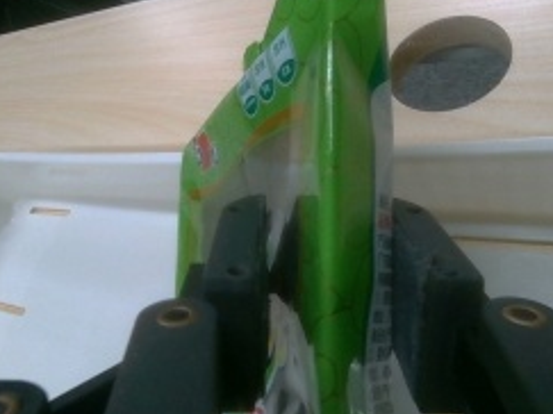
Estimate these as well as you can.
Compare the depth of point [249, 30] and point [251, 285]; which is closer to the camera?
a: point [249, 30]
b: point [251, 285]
b
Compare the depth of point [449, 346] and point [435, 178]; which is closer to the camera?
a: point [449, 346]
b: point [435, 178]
a
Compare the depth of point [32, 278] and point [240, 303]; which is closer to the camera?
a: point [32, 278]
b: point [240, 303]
b
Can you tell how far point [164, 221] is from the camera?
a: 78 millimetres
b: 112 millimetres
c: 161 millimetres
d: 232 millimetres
d
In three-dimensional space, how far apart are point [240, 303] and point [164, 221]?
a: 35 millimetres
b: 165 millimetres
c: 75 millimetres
b
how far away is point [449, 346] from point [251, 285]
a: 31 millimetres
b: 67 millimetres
a
